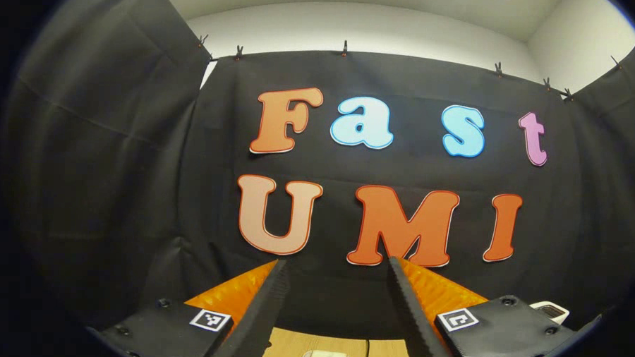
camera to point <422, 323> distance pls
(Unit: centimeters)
Approximately 7.0 cm.
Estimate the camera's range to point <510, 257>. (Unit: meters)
Approximately 0.584 m.
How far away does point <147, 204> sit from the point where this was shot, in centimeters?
Approximately 67.3 cm.
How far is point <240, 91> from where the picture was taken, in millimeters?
It's 954 mm away.
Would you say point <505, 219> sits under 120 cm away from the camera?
yes
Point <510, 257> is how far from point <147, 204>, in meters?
1.403 m or so.
